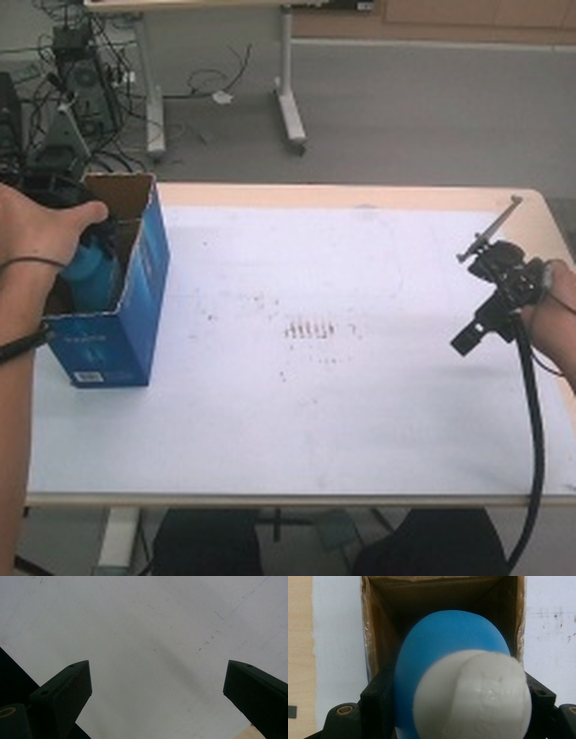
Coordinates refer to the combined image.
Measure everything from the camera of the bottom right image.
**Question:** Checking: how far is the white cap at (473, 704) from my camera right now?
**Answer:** 0.057 meters

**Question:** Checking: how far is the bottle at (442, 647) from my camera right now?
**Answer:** 0.074 meters

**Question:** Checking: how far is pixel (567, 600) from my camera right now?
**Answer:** 0.281 meters

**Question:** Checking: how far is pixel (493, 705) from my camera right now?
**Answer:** 0.058 meters

